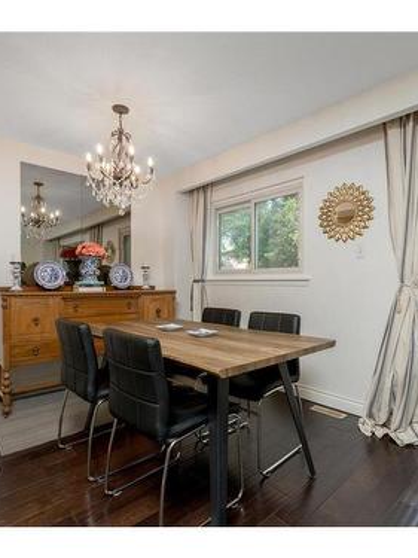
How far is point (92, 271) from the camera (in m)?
3.312
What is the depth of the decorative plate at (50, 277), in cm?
303.1
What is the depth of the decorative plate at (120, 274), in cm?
364.8
